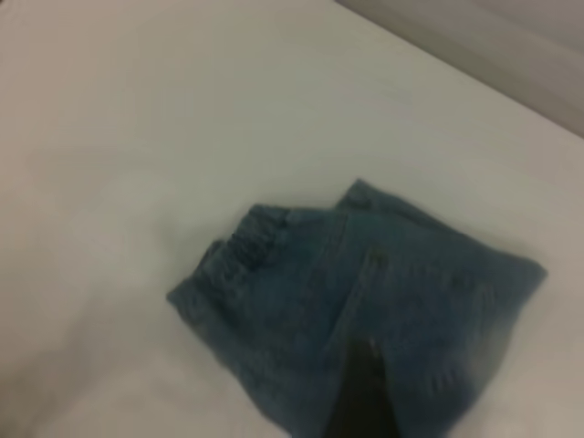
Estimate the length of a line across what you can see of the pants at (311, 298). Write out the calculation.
Physical span ≈ 29.3 cm
Edges: (210, 247), (485, 386)
Span in the image = √((485 − 210)² + (386 − 247)²) = 308 px
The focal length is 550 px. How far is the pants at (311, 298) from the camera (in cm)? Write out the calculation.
Distance = focal length × physical span / span in the image = 550 × 29.3 / 308 = 52.3 cm
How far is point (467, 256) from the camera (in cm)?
52.9
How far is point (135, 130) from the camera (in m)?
0.638
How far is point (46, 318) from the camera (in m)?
0.582
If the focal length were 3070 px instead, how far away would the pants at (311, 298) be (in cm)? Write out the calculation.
Distance = focal length × physical span / span in the image = 3070 × 29.3 / 308 = 292.0 cm
